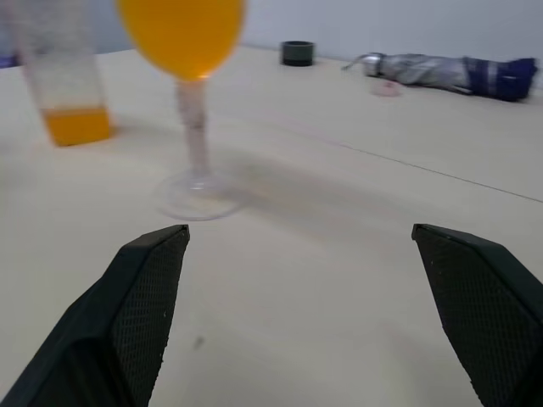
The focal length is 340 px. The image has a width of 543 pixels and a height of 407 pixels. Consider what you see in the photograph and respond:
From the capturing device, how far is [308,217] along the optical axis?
8.76 inches

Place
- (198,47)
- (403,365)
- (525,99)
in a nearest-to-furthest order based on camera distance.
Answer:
(403,365)
(198,47)
(525,99)

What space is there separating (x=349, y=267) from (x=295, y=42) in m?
0.563

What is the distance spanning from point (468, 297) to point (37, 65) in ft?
1.096

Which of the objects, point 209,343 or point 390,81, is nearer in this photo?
point 209,343

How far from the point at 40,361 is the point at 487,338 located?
0.084 metres

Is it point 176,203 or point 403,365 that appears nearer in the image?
point 403,365

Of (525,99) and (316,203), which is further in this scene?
(525,99)

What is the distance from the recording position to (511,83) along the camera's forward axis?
435mm

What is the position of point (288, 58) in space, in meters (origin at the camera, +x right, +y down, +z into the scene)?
(0.038, -0.265, 0.609)

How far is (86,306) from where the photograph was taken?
60mm

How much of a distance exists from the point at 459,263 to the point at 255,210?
0.160m

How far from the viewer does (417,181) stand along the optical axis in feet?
0.868

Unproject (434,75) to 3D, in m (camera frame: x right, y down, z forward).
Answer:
(0.244, -0.188, 0.485)

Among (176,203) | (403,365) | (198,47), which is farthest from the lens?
(176,203)

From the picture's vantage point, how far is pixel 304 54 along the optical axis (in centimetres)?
60.4

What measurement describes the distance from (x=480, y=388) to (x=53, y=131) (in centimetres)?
35.4

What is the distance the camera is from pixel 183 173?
270 millimetres

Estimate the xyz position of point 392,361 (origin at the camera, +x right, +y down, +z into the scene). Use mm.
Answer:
(46, 59, 124)

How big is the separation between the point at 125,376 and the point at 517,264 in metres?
0.080

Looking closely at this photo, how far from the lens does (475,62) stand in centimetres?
46.3

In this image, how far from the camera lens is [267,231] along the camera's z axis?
21.1 cm

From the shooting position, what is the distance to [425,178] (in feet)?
0.882
